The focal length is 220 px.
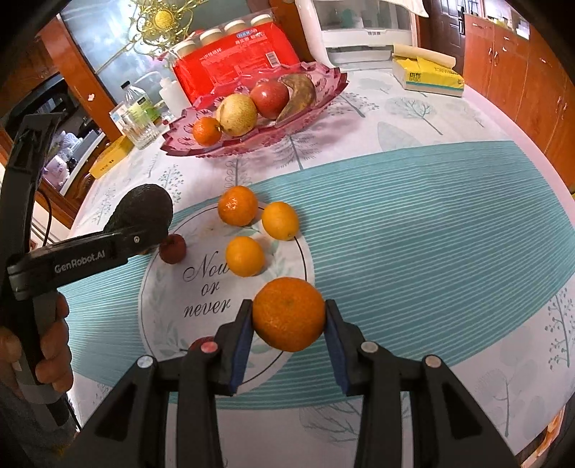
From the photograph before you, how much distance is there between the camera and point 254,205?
0.203 m

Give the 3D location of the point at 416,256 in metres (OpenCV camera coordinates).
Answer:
(0.106, 0.007, 0.160)

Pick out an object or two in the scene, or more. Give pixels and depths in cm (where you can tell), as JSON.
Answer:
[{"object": "orange mandarin", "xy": [289, 314], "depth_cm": 9.5}, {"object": "tissue pack", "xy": [428, 77]}]

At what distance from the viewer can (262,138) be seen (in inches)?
7.68

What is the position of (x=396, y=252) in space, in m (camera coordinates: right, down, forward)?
(0.090, 0.004, 0.167)

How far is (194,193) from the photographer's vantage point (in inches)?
10.65

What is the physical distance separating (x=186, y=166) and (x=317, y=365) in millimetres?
336

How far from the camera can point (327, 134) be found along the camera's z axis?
0.261 meters

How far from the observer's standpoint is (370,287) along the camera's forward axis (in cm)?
15.9

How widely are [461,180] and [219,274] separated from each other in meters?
0.278

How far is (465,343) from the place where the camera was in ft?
0.377

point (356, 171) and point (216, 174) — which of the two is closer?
point (356, 171)

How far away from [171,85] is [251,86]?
0.939 feet

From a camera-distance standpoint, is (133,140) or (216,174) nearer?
(216,174)

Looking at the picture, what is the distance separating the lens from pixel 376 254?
0.560 feet

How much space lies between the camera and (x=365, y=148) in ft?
0.762

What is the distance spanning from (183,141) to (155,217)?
17.2 cm

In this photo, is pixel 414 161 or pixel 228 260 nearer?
pixel 228 260
